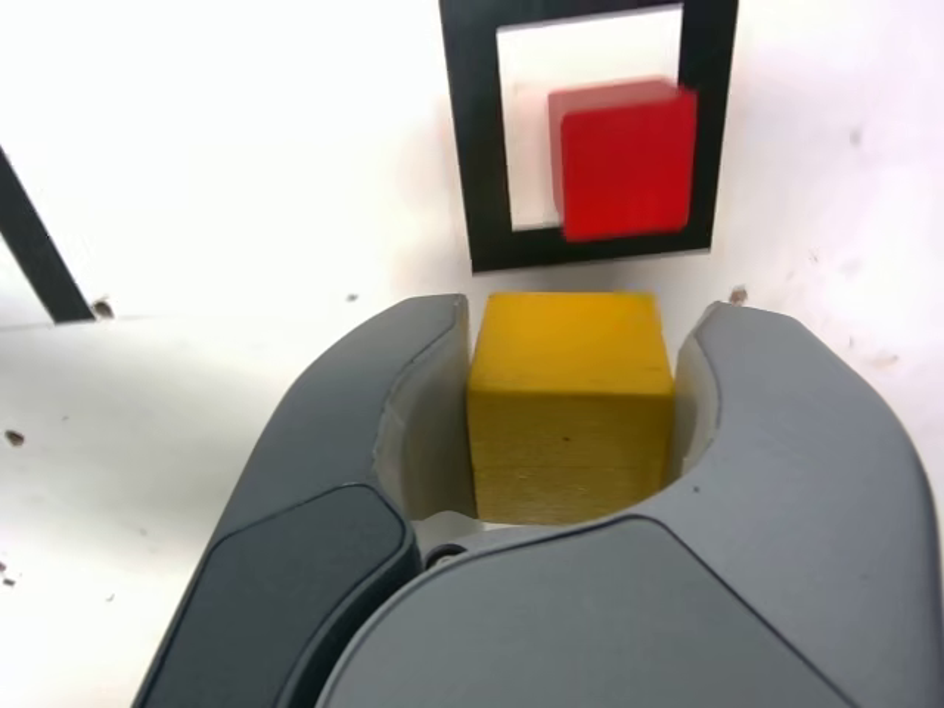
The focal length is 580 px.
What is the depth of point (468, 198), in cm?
22.3
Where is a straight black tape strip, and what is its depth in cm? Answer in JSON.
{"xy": [43, 242], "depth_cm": 23.4}
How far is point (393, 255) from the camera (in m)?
0.236
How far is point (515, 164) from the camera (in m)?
0.215
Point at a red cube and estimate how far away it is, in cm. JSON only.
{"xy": [626, 160], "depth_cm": 17.7}
